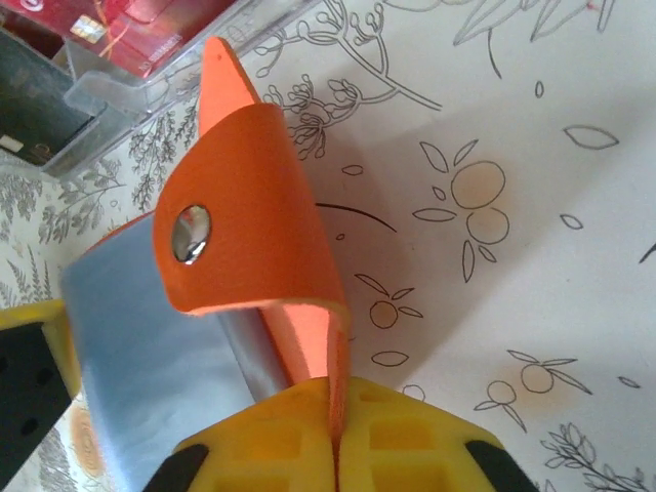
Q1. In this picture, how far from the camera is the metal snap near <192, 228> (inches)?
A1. Roughly 2.6 in

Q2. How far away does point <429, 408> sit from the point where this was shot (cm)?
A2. Roughly 7.4 cm

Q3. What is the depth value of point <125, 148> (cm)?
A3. Roughly 18.6 cm

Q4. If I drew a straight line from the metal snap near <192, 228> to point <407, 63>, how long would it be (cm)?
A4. Roughly 7.2 cm

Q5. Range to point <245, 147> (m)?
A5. Roughly 0.064 m

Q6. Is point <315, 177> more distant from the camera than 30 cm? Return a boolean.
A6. False

